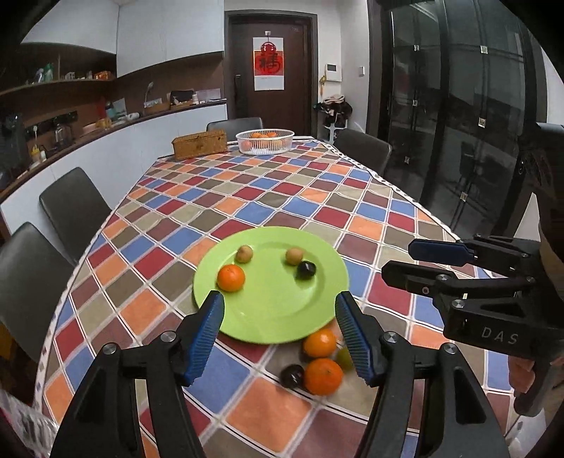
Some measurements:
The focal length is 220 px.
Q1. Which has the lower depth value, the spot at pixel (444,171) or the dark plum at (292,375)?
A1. The closer one is the dark plum at (292,375).

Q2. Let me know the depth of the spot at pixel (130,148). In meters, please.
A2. Its depth is about 1.402 meters.

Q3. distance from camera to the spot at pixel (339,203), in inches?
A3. Its depth is about 20.1 inches.

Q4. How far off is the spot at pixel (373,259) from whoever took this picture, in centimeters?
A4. It's about 35.1 centimeters away.

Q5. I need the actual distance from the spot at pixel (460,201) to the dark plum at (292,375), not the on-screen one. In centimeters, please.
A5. Close to 148.6 centimeters.

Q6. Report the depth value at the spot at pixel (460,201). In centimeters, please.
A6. Close to 102.9 centimeters.

